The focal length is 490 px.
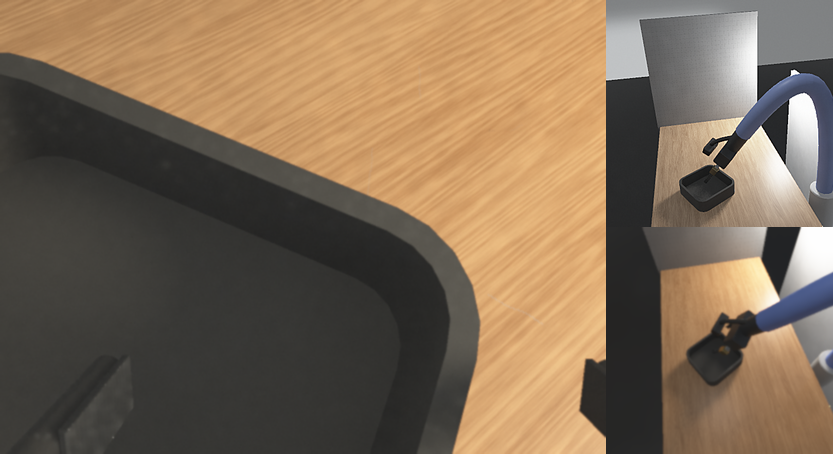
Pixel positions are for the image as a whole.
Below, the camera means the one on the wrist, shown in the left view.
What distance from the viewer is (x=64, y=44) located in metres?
0.180

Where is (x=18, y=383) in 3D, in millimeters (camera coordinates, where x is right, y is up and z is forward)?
(-78, -43, 133)

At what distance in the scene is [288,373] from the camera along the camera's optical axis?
14.0 centimetres

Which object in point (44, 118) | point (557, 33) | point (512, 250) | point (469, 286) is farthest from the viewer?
point (557, 33)

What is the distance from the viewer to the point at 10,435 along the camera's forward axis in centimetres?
12.8

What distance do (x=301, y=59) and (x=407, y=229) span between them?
10.0 centimetres

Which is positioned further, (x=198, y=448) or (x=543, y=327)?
(x=543, y=327)

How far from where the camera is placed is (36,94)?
0.127 meters

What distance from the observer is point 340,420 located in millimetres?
136

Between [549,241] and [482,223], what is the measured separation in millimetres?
23

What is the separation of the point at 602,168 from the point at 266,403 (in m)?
0.148

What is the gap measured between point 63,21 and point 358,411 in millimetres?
174

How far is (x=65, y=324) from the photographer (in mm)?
140

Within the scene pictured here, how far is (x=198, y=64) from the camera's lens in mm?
182

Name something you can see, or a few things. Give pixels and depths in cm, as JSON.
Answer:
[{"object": "tray", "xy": [216, 286], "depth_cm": 14.8}]

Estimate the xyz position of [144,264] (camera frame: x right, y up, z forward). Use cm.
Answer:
(-4.8, -1.1, 14.8)

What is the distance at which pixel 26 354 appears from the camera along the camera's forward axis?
0.136 metres

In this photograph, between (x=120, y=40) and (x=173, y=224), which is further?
(x=120, y=40)
